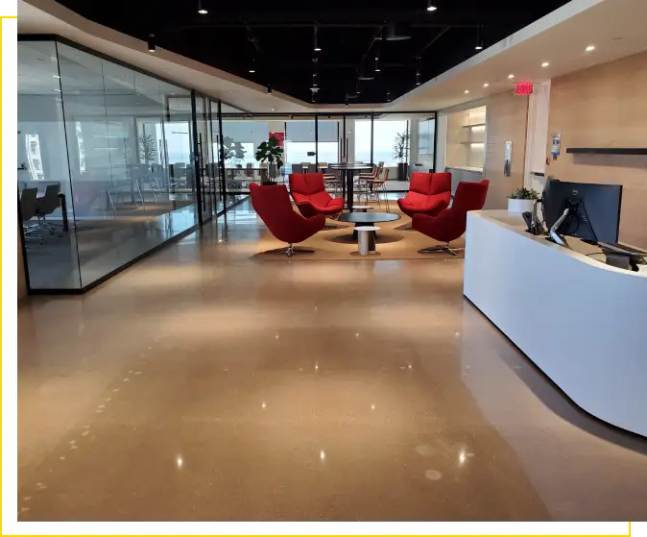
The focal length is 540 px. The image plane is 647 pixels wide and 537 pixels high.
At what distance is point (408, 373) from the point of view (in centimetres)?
406

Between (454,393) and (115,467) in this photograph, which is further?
(454,393)

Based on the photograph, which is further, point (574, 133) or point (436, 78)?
point (436, 78)

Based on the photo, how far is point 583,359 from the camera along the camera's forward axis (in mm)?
3396

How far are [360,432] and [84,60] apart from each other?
5603 mm

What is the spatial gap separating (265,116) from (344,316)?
16274 mm

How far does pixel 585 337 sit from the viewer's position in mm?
3369

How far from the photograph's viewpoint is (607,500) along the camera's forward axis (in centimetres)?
253

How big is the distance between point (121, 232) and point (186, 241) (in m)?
2.37

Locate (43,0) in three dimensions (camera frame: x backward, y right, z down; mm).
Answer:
(-4734, -2445, -2340)

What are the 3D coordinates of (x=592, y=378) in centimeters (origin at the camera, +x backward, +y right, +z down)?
(-331, 164, 67)

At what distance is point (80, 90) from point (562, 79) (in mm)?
8029

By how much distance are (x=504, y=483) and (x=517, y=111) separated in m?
10.9

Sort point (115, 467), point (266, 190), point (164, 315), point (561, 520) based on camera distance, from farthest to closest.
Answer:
1. point (266, 190)
2. point (164, 315)
3. point (115, 467)
4. point (561, 520)

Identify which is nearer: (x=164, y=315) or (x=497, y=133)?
(x=164, y=315)

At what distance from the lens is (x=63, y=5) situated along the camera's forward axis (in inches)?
205

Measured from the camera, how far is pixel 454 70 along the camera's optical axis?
394 inches

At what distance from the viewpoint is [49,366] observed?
4.27 m

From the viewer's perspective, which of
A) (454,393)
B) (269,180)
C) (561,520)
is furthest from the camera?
(269,180)

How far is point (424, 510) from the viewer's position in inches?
97.5

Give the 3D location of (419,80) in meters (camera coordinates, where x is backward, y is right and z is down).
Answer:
(-12.28, 2.19, -4.26)

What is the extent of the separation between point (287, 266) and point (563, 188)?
4579 millimetres

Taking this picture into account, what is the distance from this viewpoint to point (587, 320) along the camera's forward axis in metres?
3.35
